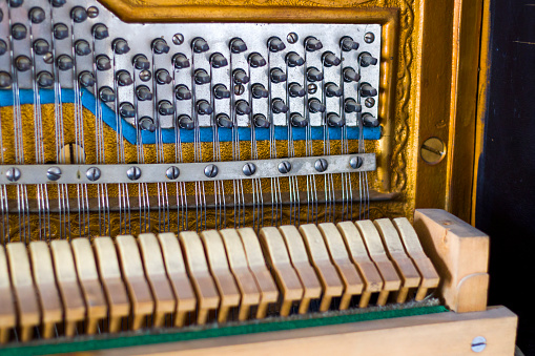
how wide the wooden block seen at [455, 257] is?
A) 0.013 metres B) 0.021 metres C) 0.035 metres D) 0.059 metres
C
How long is the wooden block seen at [455, 257], measured along its longest visible side?
A) 0.068 metres B) 0.034 metres C) 0.134 metres
A
distance camera the wooden block seen at [455, 257]
A) 0.324 metres B) 0.541 metres
B
